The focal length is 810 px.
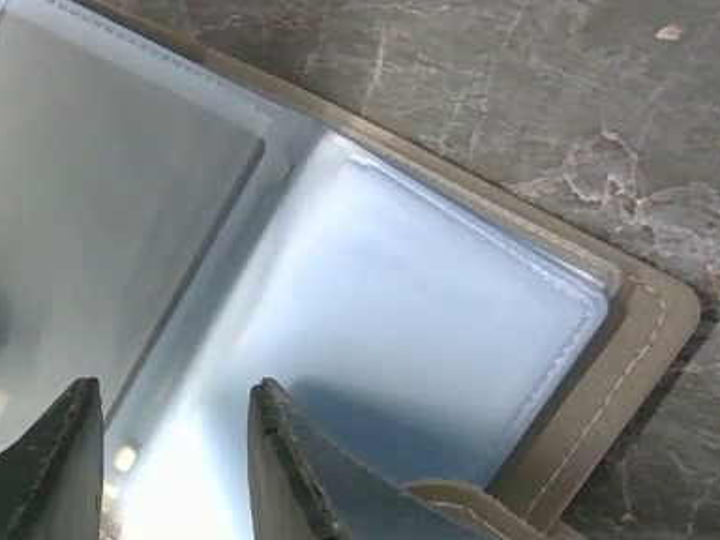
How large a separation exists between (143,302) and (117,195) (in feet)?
0.079

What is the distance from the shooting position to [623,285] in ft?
0.445

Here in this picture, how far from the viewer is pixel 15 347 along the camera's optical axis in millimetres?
149

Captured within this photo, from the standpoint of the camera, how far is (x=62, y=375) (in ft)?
0.511

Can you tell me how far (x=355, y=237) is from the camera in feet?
0.511

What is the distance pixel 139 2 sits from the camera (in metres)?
0.187

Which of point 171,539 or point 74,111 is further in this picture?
point 171,539

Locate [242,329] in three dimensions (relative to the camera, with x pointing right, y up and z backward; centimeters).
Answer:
(-2.4, -1.2, -16.5)

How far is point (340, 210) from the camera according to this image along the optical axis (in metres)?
0.158

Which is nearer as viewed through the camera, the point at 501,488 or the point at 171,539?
the point at 501,488

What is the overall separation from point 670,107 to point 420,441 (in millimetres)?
66

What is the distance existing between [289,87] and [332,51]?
1.1 cm

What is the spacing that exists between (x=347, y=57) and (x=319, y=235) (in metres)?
0.035

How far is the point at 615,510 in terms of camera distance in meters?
0.134

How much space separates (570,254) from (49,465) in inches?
3.46

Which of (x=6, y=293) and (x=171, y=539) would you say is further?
(x=171, y=539)

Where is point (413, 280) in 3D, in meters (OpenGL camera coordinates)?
(0.009, -0.002, -0.150)

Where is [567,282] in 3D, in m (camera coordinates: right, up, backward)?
(0.032, -0.002, -0.139)

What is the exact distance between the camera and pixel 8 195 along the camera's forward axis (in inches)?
5.38

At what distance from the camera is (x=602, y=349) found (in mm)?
136

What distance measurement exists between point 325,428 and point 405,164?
0.051 metres
